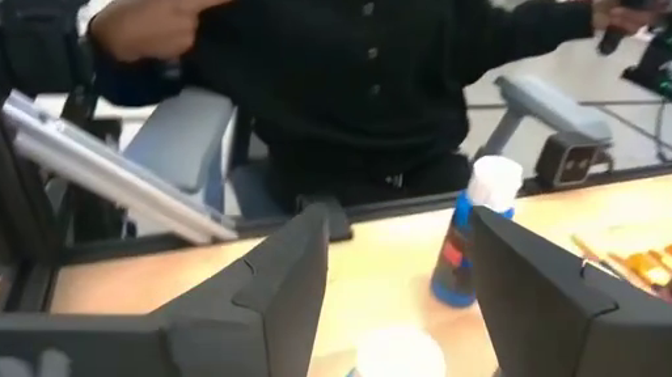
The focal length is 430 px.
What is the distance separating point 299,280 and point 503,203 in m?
0.185

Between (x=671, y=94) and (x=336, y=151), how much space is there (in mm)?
582

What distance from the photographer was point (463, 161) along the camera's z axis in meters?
0.812

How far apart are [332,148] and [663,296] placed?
537 millimetres

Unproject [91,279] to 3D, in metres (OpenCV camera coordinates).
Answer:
(-0.149, 0.056, 0.271)

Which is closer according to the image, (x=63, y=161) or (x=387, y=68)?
(x=63, y=161)

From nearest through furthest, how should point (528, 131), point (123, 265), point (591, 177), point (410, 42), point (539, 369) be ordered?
point (539, 369) < point (123, 265) < point (591, 177) < point (410, 42) < point (528, 131)

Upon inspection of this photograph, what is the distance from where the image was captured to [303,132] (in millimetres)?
681

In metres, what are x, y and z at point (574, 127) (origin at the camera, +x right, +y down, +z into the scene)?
(0.407, -0.104, 0.693)

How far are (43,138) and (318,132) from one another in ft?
1.556

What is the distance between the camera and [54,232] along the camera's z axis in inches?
10.20

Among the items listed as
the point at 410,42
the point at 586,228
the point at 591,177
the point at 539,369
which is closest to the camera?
the point at 539,369

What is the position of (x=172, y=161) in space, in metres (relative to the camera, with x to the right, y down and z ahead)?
(-0.185, -0.031, 0.496)

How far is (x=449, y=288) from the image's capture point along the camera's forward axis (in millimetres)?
269

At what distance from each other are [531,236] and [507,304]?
0.014 meters

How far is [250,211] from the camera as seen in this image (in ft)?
2.564

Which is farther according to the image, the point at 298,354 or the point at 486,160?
the point at 486,160

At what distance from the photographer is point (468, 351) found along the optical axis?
0.821 ft

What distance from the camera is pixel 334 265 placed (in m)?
0.299

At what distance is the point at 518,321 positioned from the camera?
7.8cm

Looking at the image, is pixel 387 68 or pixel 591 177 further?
pixel 387 68

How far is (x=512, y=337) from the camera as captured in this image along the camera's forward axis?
0.262ft

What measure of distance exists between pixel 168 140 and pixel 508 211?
1.381 feet
